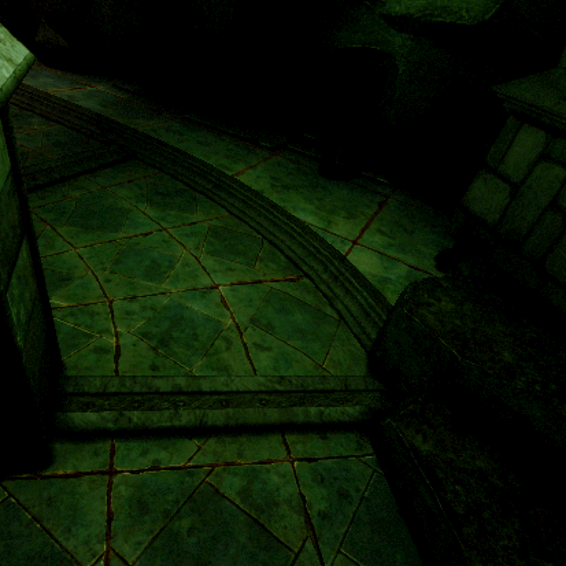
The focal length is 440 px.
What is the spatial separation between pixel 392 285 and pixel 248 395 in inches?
88.2

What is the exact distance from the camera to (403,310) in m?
3.84

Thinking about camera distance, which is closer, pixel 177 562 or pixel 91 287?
pixel 177 562

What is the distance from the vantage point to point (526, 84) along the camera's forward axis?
539 cm

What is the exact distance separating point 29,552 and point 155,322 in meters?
1.97

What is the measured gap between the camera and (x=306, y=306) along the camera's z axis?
4637mm

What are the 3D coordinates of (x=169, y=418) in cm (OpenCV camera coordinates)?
(-80, 94, 299)

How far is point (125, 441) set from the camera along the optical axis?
112 inches

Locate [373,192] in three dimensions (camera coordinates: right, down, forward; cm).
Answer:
(141, -145, 721)

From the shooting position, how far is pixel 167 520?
8.27ft

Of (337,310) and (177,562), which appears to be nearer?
(177,562)

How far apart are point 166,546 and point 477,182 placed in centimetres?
563

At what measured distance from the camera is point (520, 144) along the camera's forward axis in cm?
554

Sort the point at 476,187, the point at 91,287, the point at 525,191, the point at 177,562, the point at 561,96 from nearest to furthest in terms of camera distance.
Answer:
the point at 177,562
the point at 91,287
the point at 561,96
the point at 525,191
the point at 476,187

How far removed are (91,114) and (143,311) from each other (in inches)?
190

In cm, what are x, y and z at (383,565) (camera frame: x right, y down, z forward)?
(58, 168, 268)

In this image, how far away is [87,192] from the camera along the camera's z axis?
5.45m

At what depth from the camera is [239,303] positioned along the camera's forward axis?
4379 millimetres

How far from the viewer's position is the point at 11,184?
217cm

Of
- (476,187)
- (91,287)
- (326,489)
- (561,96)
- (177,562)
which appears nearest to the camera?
(177,562)

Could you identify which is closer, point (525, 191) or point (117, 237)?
point (117, 237)

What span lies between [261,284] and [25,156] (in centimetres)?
397

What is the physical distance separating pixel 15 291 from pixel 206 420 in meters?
1.55
